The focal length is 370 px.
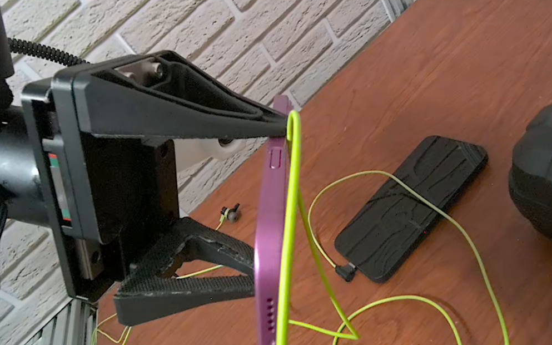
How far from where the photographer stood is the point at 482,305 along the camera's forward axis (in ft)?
0.795

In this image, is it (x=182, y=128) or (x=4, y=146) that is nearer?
(x=182, y=128)

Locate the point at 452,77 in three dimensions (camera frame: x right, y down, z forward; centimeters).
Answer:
(19.8, -10.0, 41.9)

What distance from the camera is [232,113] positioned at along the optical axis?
0.155 meters

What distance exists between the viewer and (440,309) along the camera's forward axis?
0.251 meters

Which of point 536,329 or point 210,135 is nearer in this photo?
point 210,135

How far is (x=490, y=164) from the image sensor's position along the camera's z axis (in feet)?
1.019

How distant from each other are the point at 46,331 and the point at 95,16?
1.478 feet

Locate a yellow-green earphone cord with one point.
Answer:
(291,225)

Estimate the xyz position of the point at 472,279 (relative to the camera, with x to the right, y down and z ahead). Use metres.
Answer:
(0.137, 0.069, 0.257)

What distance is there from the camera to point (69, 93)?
142mm

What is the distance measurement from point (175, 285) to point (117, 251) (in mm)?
37

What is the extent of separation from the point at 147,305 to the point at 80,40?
0.462 m

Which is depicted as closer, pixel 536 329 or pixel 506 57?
pixel 536 329

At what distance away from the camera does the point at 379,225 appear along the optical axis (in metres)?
0.331

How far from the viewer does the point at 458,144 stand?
33.6 cm

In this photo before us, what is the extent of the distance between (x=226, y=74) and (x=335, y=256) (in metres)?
0.370

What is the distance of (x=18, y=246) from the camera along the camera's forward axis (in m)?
0.570
